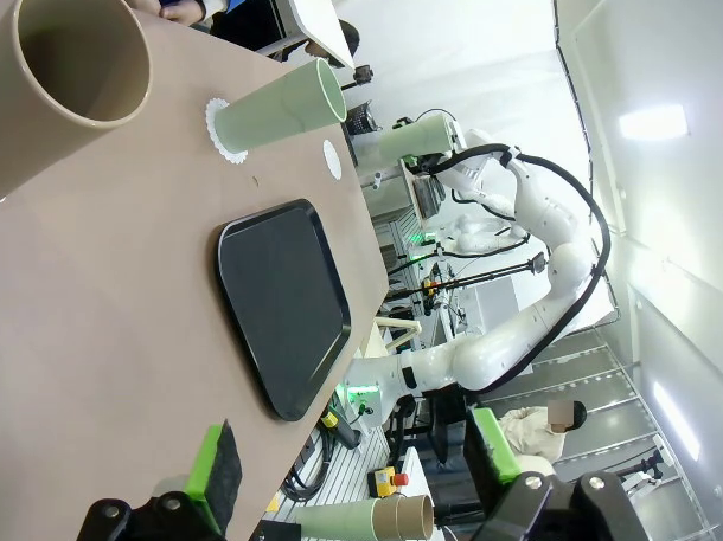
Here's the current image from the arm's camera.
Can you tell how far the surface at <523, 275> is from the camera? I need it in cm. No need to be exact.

255

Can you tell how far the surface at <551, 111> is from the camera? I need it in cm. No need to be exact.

282

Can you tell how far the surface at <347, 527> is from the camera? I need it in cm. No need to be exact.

67

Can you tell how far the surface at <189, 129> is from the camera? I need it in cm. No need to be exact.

46

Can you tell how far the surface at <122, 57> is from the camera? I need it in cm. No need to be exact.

18

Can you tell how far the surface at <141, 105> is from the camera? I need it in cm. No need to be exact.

17

